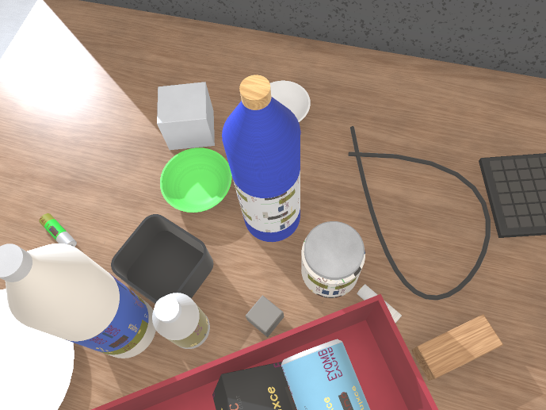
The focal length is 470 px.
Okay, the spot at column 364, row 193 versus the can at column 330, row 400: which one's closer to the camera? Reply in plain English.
The can at column 330, row 400 is in front.

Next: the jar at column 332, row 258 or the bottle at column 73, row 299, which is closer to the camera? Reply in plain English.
That would be the bottle.

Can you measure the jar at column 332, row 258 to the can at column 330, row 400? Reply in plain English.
Around 17.8 centimeters.

